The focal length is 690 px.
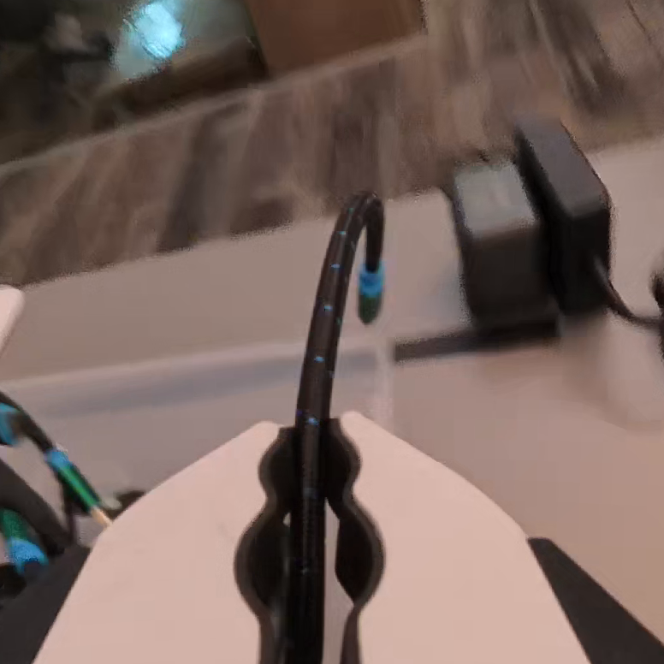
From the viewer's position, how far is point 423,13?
270.9 cm

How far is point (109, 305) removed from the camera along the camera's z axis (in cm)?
57.3

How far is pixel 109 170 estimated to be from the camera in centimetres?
275.1

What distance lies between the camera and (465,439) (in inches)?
14.58

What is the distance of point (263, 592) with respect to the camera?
0.319 ft

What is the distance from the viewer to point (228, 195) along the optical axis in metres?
2.309
